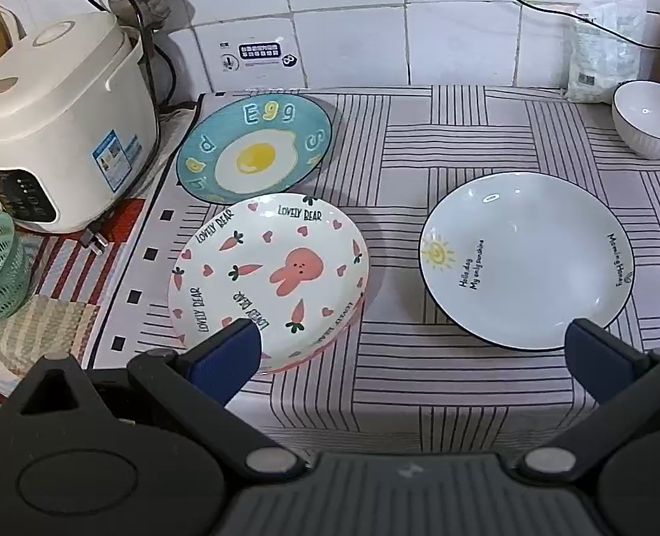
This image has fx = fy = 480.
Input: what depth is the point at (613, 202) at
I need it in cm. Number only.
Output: 45.3
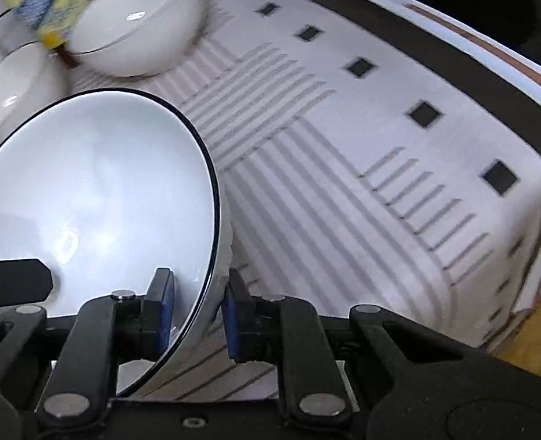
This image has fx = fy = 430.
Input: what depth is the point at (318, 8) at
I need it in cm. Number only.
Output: 29.2
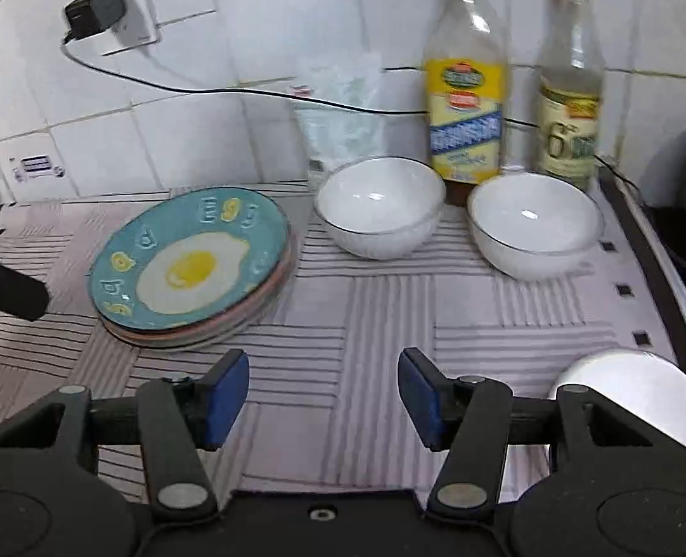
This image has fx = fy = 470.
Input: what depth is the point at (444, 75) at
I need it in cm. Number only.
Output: 40.1
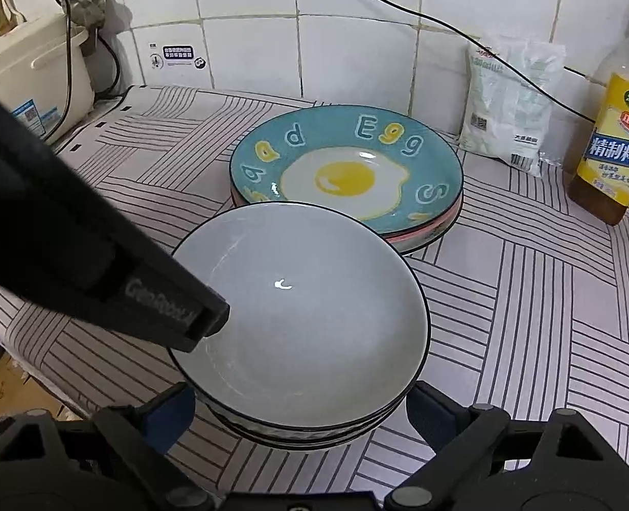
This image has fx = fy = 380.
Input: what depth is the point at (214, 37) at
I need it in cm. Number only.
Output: 47.9
